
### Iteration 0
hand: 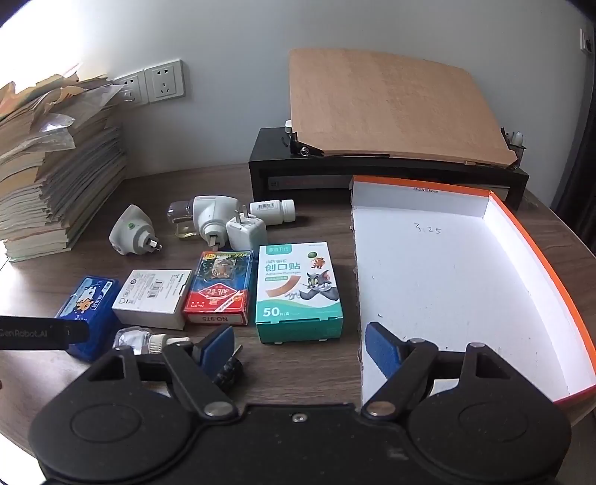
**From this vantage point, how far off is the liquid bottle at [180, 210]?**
Approx. 315 millimeters.

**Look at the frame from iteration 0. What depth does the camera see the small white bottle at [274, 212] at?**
Approx. 339 millimeters.


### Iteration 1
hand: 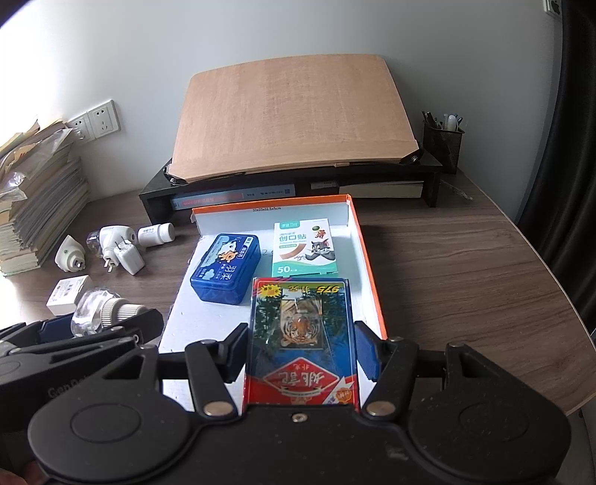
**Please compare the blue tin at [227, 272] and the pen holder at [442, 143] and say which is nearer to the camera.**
The blue tin.

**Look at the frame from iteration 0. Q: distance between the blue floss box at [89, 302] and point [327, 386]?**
Approx. 235 millimeters.

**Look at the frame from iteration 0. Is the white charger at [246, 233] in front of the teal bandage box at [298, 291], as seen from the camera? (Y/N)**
N.

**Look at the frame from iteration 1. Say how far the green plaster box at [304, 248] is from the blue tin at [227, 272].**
Approx. 88 millimeters.

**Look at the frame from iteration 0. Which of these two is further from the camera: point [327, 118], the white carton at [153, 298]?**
Point [327, 118].

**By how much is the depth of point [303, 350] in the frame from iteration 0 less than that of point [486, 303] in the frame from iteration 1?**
45 millimeters.

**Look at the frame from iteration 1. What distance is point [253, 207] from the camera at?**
Approx. 372 millimeters.

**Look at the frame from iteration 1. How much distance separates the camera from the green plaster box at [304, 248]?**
Approx. 309 millimeters.

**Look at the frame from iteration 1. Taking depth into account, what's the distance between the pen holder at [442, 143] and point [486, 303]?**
Approx. 350 millimeters.

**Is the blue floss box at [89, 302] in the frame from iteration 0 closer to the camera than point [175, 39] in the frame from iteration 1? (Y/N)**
Y.

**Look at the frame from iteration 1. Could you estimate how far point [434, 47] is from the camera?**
Approx. 391 millimeters.

